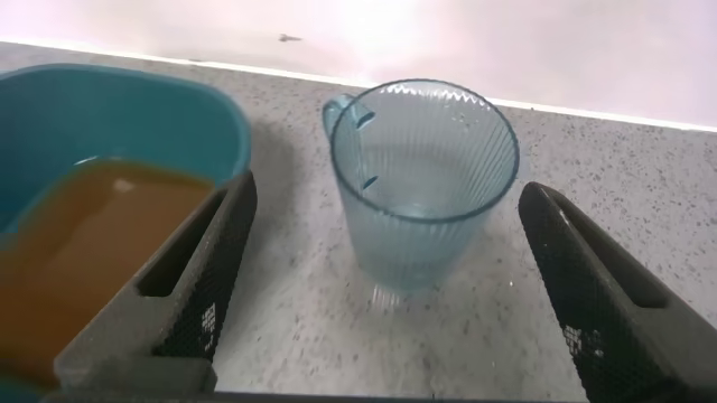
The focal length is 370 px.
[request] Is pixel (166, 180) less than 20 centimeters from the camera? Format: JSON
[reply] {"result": false}
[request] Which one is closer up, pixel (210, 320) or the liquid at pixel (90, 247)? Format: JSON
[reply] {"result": "pixel (210, 320)"}
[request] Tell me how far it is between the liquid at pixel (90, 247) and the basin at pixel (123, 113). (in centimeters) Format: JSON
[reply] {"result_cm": 9.9}
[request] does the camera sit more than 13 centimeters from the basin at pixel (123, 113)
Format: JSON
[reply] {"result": true}
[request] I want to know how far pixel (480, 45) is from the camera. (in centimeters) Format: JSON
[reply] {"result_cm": 28.9}
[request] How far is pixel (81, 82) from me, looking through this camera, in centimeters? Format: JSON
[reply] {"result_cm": 24.3}
